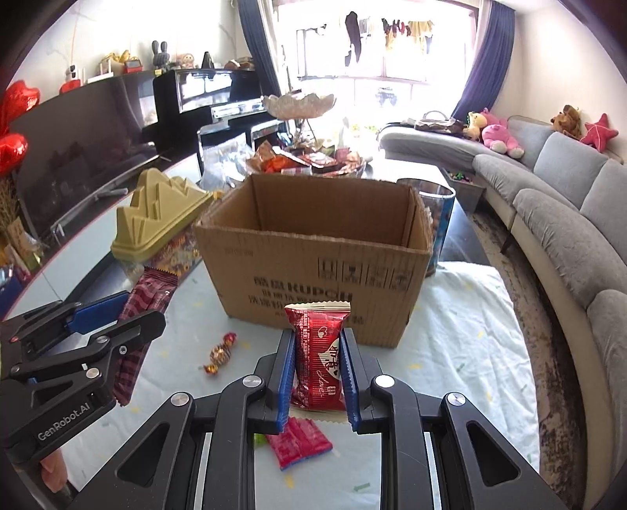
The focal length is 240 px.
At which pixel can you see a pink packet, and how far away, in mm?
(299,441), 185 mm

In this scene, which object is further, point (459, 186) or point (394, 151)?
point (394, 151)

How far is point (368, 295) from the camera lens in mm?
219

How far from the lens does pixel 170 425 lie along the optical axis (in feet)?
0.166

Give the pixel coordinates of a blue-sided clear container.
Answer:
(435, 220)

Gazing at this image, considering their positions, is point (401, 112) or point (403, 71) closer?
point (403, 71)

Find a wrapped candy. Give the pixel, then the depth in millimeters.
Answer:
[221, 353], 259 millimeters

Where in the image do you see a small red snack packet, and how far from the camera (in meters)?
[318,361], 0.106 meters

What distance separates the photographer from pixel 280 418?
65mm

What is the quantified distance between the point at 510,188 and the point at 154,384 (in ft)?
4.953

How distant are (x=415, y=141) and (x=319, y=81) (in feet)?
9.425

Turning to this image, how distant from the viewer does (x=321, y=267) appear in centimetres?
21.1

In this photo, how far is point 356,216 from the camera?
0.328 metres

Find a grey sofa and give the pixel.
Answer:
(568, 220)

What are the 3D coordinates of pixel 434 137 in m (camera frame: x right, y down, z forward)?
(0.873, -0.990, 1.446)

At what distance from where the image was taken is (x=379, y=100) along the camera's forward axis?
321.0 cm

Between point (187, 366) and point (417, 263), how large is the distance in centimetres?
28.7

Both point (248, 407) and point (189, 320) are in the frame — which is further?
point (189, 320)

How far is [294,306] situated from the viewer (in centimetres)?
12.4

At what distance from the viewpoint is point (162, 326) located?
0.405 ft

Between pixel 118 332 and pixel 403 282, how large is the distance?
0.208 m

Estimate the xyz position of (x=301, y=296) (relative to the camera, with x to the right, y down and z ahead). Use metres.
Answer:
(-0.015, 0.026, 0.245)
